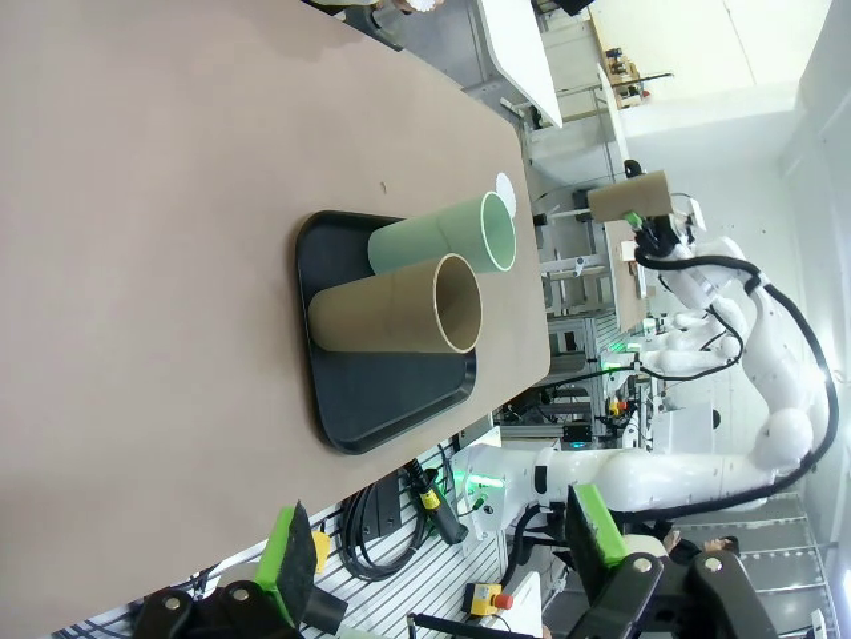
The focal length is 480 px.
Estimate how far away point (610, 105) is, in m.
3.176
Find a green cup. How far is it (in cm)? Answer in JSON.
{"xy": [474, 229], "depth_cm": 47.7}
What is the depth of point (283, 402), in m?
0.442
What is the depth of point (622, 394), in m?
2.525
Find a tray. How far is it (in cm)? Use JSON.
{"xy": [370, 396], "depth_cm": 54.8}
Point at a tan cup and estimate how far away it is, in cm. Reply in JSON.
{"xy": [420, 306], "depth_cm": 38.7}
